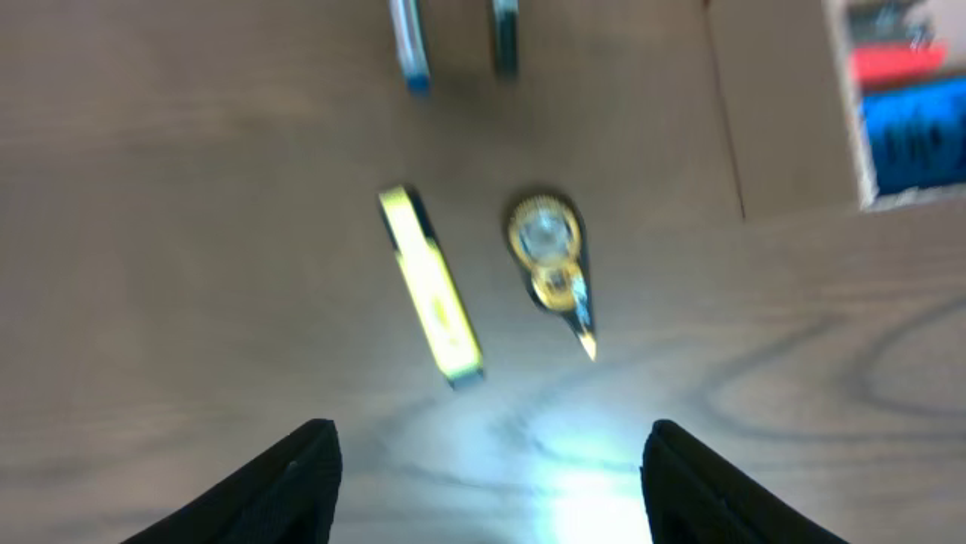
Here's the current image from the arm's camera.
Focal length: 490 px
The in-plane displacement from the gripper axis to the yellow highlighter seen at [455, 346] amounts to 0.7in left and 3.6in down.
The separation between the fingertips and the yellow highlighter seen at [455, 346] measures 7.5in.
